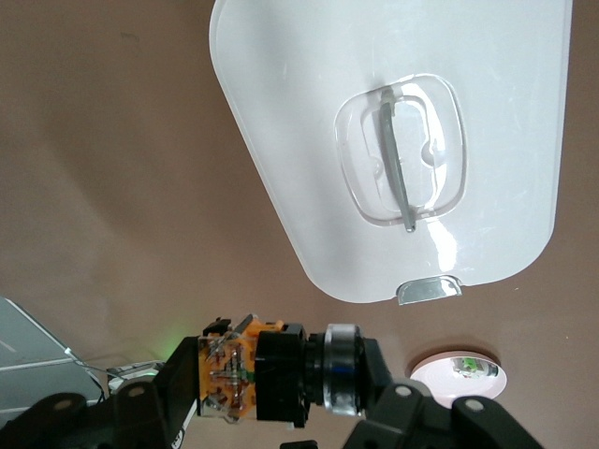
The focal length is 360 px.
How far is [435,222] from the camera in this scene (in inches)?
12.93

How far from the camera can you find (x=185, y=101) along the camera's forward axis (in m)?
0.436

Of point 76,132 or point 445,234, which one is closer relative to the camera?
point 445,234

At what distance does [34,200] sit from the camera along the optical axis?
1.807 ft

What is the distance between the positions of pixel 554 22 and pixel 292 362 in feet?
0.847

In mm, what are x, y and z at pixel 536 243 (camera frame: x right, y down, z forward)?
(214, 14, 329)

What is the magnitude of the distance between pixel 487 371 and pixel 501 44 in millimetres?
615

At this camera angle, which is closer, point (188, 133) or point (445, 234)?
point (445, 234)

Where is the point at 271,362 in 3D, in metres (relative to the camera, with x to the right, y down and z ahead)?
(-0.011, 0.050, 0.135)

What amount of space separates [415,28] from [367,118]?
0.219 ft

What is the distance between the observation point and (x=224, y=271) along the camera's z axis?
1.979ft

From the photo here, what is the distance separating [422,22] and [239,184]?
321 millimetres

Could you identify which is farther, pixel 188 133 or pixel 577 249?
pixel 577 249

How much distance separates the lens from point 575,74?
38.4 cm

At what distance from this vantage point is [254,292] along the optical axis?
627 mm

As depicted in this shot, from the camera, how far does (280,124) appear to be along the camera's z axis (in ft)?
0.935

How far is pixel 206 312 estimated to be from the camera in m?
0.673
